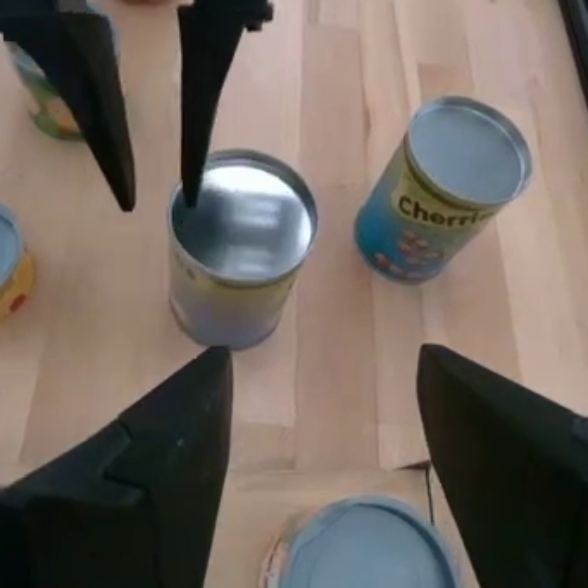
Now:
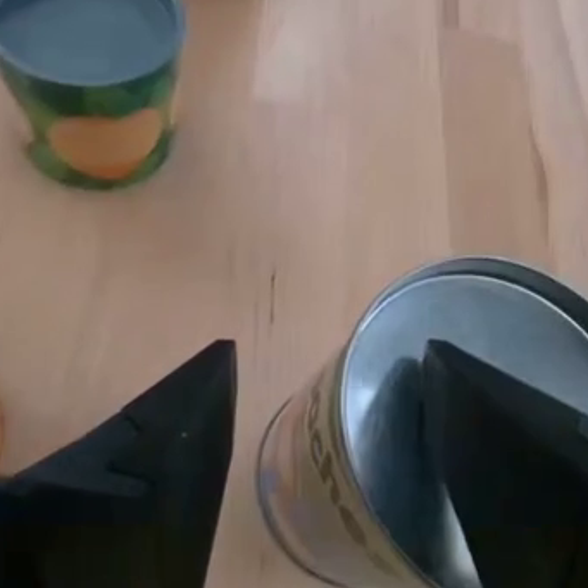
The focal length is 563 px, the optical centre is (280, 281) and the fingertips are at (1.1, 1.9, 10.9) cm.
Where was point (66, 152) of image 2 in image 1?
[57, 118]
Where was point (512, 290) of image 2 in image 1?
[262, 170]
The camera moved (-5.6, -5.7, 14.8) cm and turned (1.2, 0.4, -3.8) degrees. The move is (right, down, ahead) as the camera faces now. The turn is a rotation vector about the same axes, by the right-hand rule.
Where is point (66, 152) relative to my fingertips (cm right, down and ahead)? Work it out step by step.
In image 1: (57, 118)
Lens distortion: small, but the parallax is too slight for a reliable depth
Depth ≈ 19.6 cm
Right of the camera = (x − centre x) × depth ÷ focal length = (66 − 280) × 19.6 ÷ 563 = -7.5 cm
Down from the camera = (y − centre y) × depth ÷ focal length = (152 − 281) × 19.6 ÷ 563 = -4.5 cm
Offset = (right, down, depth) − fingertips = (-7.5, -4.5, 19.6) − (1.1, 1.9, 10.9) = (-8.6, -6.4, 8.7) cm
Would the fingertips close on that exact spot? no
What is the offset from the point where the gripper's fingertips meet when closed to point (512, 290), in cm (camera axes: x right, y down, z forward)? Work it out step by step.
In image 1: (262, 170)
Lens distortion: small
Corrected for the turn = (262, 170) rotated by (-1.2, -0.4, 3.8) degrees = (265, 181)
Disparity in x = 265 − 512 = -247 px
Pixels from centre = 265 − 280 = -15 px
Depth = (focal length × move right − pixels from centre × move ahead) ÷ disparity = (563 × (-5.6) − (-15) × 14.8) ÷ (-247) = (-3152.8 − (-222)) ÷ (-247) = -2930.8 ÷ (-247) = 11.9 cm
Right of the camera = (x − centre x) × depth ÷ focal length = (512 − 280) × 11.9 ÷ 563 = 4.9 cm
Down from the camera = (y − centre y) × depth ÷ focal length = (290 − 281) × 11.9 ÷ 563 = 0.2 cm
Offset = (right, down, depth) − fingertips = (4.9, 0.2, 11.9) − (1.1, 1.9, 10.9) = (3.8, -1.7, 1.0) cm
Would the fingertips close on that exact spot? no
